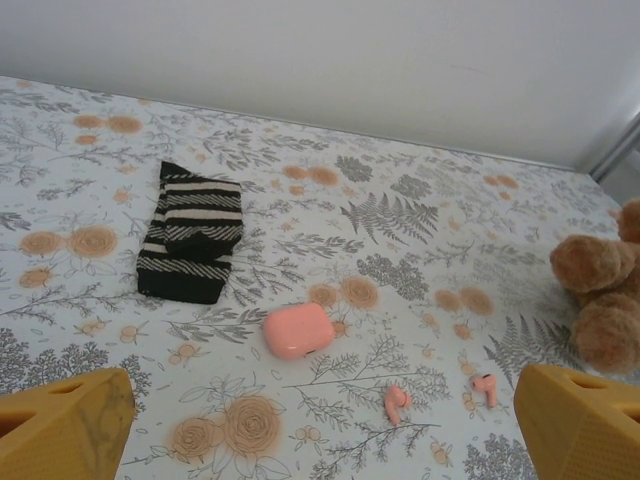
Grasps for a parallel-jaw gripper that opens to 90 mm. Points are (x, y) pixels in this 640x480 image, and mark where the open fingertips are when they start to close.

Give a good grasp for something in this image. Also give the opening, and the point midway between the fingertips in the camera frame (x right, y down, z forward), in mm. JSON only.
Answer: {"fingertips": [[282, 305], [313, 367]], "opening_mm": 65, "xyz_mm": [-16, 84, 350]}

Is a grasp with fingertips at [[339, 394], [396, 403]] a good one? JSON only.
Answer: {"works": false, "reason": "finger_hits_object"}

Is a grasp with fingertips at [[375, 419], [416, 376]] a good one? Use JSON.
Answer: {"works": false, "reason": "slips"}

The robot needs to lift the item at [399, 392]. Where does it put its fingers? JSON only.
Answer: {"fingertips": [[368, 397], [423, 406]]}

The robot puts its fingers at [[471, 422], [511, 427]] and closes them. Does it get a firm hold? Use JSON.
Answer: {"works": false, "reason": "misses"}

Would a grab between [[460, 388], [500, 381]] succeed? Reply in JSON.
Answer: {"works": true}

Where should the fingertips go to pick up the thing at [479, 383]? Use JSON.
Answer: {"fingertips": [[462, 384], [500, 391]]}

